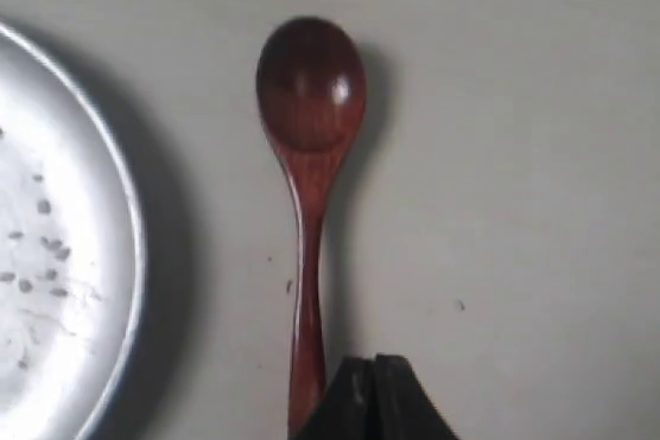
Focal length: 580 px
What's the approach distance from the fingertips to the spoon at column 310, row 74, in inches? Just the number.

4.6

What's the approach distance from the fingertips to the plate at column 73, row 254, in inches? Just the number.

3.7

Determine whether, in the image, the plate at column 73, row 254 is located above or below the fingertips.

above

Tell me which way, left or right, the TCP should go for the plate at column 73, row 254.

left

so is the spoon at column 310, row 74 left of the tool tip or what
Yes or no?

yes

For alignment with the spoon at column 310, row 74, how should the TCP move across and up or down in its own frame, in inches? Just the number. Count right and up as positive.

[-0.9, 2.2]

